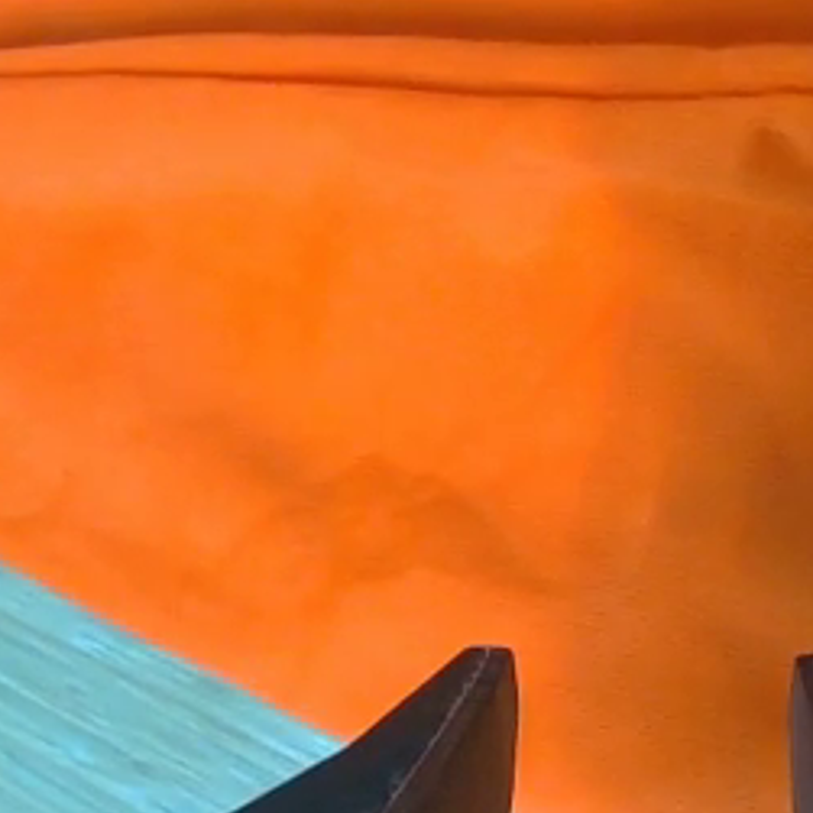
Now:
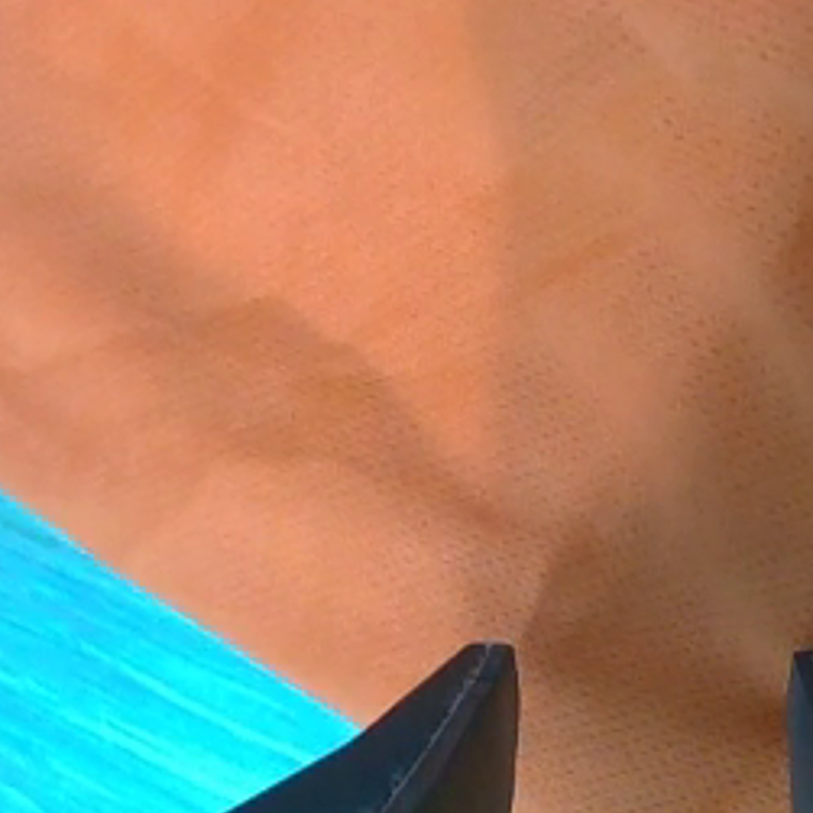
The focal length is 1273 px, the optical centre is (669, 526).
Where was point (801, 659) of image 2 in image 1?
on the gripper
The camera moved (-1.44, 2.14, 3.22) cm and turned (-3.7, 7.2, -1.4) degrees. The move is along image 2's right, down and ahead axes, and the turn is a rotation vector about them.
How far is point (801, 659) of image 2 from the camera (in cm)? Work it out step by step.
Same point in image 1: it moves with the camera, so can't triangulate
Estimated depth ≈ 14.0 cm
